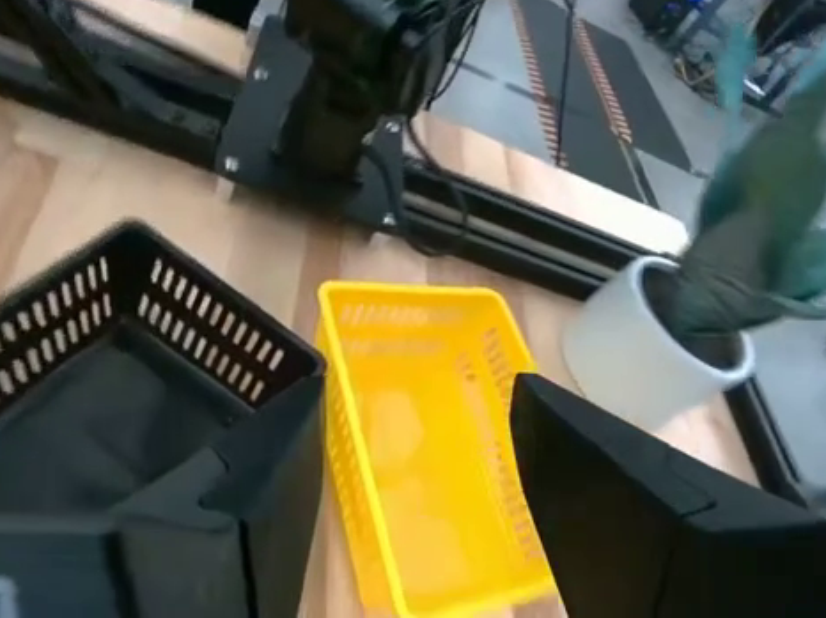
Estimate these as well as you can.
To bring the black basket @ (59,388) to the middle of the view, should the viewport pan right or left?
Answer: left
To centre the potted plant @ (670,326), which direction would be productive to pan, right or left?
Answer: right
